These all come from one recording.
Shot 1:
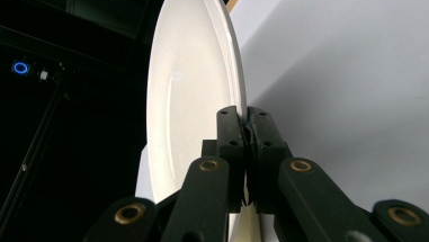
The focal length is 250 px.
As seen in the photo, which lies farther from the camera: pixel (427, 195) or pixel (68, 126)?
When pixel (427, 195) and pixel (68, 126) are compared by camera distance, the farther is pixel (68, 126).
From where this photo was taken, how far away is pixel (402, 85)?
Pixel (402, 85) sits 123 millimetres from the camera.
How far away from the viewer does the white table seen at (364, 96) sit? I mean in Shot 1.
The estimated depth of the white table seen at (364, 96) from the camera is 140 millimetres.
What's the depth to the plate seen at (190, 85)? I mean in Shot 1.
The depth of the plate seen at (190, 85) is 211 millimetres.
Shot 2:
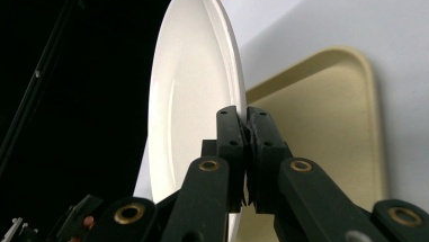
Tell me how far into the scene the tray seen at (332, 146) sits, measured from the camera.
Relative to the camera, the tray seen at (332, 146) sits at a depth of 156 millimetres.
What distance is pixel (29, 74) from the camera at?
The depth of pixel (29, 74) is 1082 millimetres.
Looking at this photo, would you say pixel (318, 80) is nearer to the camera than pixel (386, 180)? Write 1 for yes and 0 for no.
0
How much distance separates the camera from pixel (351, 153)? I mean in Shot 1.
The distance from the camera to pixel (351, 153) is 141 millimetres.
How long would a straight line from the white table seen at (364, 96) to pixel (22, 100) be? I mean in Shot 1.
distance from the white table seen at (364, 96) to pixel (22, 100) is roughly 1563 millimetres
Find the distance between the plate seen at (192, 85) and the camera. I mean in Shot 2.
The plate seen at (192, 85) is at a depth of 208 millimetres.
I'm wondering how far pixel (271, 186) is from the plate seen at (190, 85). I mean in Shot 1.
A straight line from the plate seen at (190, 85) to pixel (271, 186) would be 148 millimetres long.
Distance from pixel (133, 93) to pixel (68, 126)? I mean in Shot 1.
Pixel (133, 93) lies at a distance from pixel (68, 126) of about 413 millimetres.
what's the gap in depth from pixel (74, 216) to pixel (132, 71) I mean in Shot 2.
Pixel (132, 71) is more remote from the camera than pixel (74, 216) by 946 millimetres.
